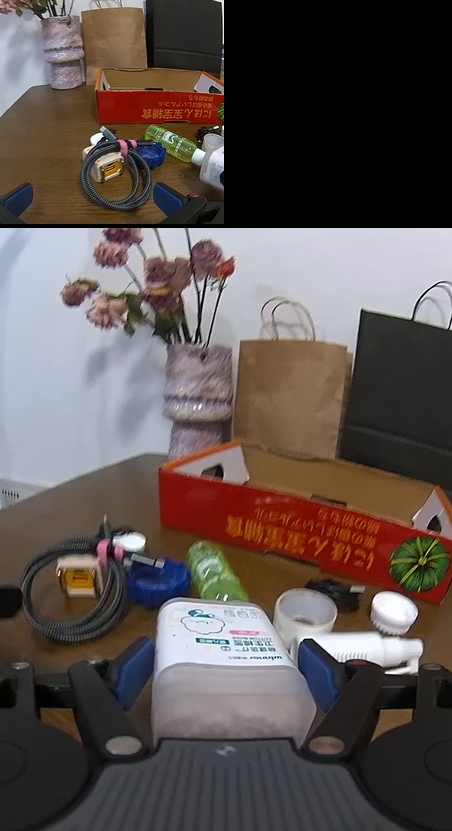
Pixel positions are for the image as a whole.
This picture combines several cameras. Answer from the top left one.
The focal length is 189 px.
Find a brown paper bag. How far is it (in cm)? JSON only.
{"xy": [115, 37], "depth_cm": 55.3}
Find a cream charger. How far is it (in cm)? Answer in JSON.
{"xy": [107, 168], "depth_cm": 24.2}
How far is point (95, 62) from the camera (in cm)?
61.0
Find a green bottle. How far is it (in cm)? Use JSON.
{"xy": [170, 143], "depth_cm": 26.9}
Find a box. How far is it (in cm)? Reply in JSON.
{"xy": [162, 107], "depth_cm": 35.1}
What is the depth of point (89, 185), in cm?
20.5
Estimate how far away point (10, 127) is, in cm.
40.6
